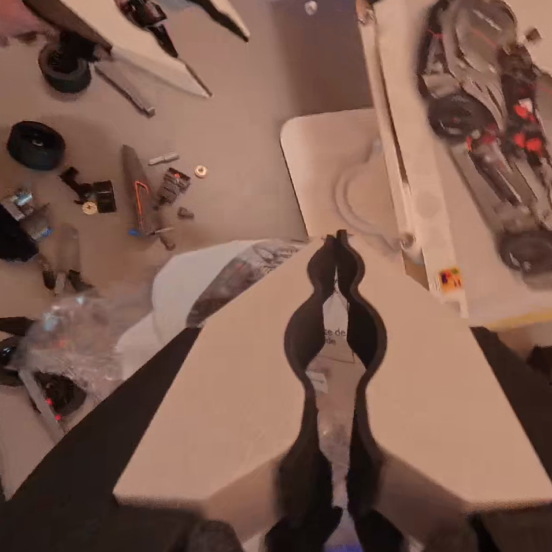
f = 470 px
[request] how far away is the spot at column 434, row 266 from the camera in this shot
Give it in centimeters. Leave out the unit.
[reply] 34.0
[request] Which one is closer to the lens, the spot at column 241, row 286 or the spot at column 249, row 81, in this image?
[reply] spot at column 241, row 286
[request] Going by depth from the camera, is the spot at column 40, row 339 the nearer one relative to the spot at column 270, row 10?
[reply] yes
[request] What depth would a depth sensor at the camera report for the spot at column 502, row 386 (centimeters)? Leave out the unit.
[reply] 7.6
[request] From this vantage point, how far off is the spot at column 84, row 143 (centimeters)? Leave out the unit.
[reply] 50.5
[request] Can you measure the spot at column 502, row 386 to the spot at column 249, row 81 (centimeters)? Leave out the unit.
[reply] 54.0
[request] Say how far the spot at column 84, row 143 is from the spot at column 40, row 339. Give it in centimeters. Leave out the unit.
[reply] 20.1
